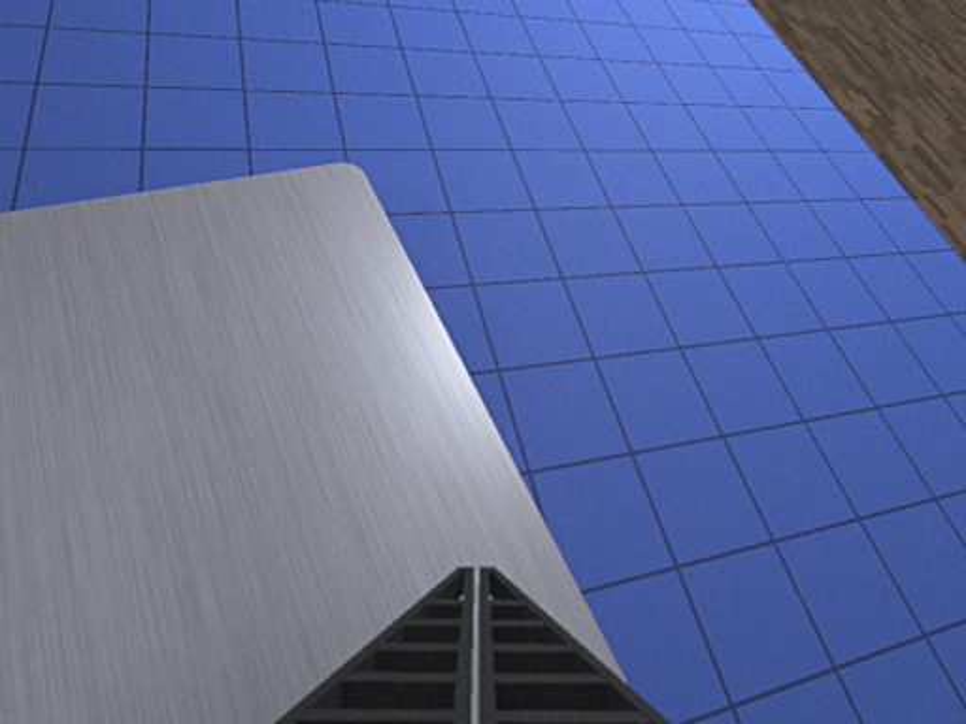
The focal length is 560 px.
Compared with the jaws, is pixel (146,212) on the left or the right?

left

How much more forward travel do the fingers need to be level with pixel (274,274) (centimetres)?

18.2

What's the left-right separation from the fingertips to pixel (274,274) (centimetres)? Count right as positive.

-11.0

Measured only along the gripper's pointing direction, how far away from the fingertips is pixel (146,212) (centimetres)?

18.6

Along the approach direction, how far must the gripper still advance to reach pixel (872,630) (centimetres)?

14.7

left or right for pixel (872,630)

right

